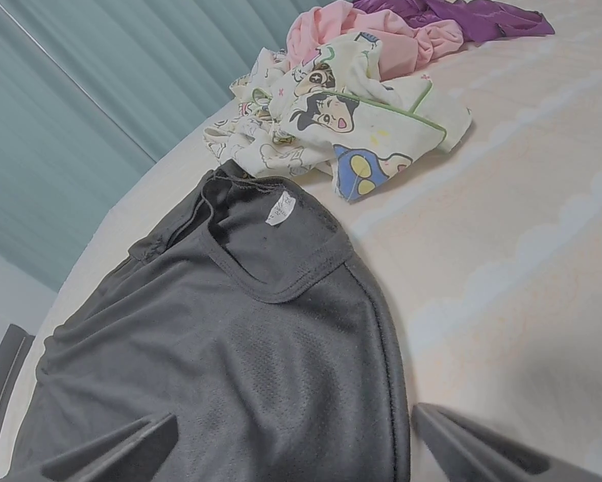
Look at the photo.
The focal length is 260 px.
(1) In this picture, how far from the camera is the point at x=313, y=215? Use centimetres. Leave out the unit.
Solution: 17.9
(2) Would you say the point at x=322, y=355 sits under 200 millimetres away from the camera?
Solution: yes
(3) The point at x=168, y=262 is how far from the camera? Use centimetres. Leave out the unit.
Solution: 24.5
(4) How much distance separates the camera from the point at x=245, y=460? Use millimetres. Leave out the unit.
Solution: 83
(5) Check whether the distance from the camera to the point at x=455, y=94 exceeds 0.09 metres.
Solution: yes
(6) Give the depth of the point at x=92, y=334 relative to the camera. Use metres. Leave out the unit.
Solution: 0.275
